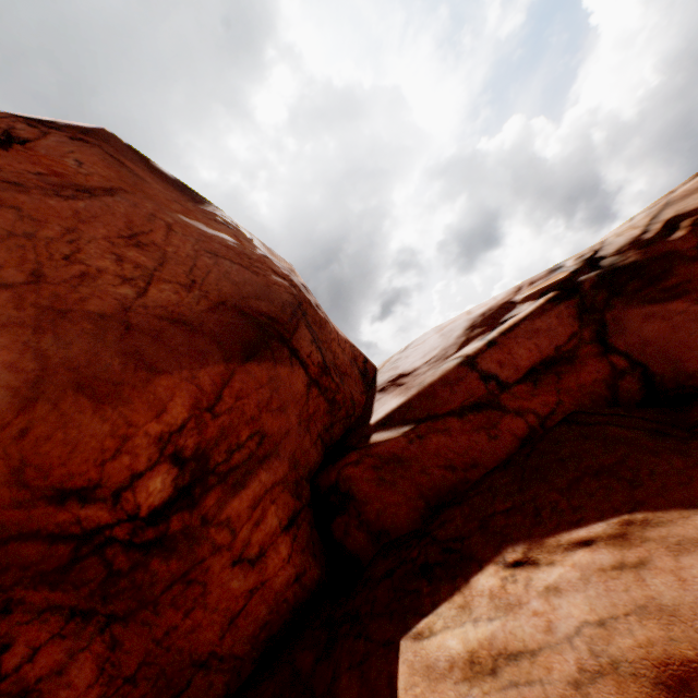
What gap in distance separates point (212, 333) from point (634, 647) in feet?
21.5

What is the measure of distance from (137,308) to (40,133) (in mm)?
5392

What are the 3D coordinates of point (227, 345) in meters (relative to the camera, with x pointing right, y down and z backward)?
(-2.15, -0.07, -6.16)

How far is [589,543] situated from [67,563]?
6571mm

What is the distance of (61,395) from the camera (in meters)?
4.31

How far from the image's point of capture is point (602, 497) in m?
4.80

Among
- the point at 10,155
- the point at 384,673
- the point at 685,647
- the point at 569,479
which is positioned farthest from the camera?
the point at 10,155

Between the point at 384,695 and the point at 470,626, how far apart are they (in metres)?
1.18

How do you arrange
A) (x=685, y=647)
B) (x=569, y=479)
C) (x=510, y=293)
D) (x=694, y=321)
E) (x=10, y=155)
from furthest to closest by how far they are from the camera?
(x=510, y=293)
(x=694, y=321)
(x=10, y=155)
(x=569, y=479)
(x=685, y=647)

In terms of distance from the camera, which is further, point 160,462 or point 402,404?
point 402,404

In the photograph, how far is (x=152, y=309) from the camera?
18.6 ft

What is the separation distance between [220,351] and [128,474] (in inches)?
89.1

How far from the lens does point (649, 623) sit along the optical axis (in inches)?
133

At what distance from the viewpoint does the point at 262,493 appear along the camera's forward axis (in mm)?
5598

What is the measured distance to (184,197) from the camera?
9031 mm

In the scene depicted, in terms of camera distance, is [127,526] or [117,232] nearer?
[127,526]

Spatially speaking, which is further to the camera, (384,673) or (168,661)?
(168,661)

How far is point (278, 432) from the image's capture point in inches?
251

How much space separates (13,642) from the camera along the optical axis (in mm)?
4156

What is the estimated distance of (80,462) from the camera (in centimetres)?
428

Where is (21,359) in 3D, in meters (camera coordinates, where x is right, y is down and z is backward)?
(-3.99, 0.13, -4.25)

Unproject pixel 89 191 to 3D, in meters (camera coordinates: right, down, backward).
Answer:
(-5.03, -3.06, -6.78)

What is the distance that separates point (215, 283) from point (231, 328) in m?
1.07
